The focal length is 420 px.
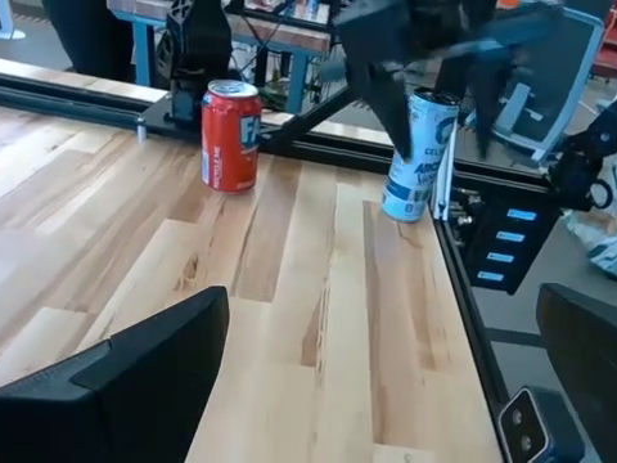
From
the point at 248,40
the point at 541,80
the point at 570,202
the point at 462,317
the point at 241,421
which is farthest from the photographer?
the point at 541,80

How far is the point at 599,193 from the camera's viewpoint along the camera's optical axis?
736 millimetres

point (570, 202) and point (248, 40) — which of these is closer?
point (570, 202)

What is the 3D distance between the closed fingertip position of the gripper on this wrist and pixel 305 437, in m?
0.21

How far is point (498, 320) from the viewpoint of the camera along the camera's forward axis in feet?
5.58

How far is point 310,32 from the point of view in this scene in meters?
1.55

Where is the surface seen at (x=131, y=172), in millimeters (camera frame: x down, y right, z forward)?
(-72, -218, 536)

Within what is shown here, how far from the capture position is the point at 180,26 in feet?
1.75

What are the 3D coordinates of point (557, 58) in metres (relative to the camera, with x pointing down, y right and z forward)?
(-0.888, 1.275, 2.022)

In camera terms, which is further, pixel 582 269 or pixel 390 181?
pixel 582 269

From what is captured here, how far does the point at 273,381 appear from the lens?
316 mm

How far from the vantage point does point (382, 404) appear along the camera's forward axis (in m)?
0.31

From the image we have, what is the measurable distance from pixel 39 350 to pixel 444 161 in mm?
498

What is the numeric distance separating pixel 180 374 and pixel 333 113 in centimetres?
54.8

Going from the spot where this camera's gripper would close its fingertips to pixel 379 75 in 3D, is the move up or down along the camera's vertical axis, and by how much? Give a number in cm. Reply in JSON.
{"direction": "up", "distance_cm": 14.6}

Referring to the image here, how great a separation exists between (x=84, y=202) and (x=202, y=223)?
0.419ft

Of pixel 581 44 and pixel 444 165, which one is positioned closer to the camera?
pixel 444 165

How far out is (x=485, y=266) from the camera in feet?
2.31

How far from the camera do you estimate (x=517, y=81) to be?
2232mm

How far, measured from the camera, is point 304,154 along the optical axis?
63.9cm

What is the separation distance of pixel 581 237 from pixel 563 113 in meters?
0.79

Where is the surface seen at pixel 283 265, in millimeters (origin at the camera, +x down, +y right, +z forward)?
(35, -25, 430)

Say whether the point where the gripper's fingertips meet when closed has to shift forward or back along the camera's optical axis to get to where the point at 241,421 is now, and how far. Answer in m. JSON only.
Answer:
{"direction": "forward", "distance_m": 0.180}

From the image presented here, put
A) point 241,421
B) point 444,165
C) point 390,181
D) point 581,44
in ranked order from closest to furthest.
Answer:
point 241,421 < point 390,181 < point 444,165 < point 581,44

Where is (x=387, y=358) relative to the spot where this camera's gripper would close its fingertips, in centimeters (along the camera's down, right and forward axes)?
(8.8, 4.8, 24.0)

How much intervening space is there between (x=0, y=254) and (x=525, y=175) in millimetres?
716

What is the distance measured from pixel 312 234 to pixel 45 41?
4417 millimetres
